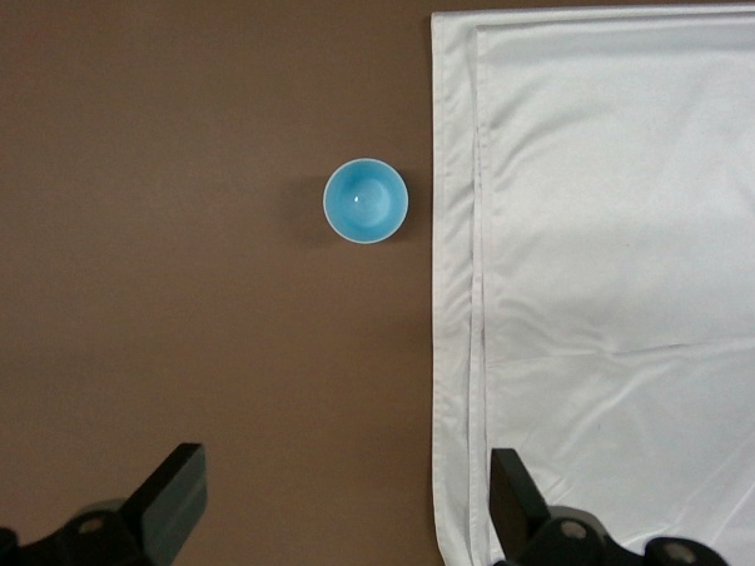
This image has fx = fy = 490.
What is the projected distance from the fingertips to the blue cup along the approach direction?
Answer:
14.4 inches
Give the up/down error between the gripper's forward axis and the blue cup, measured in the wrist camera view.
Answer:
up: 5.0 inches
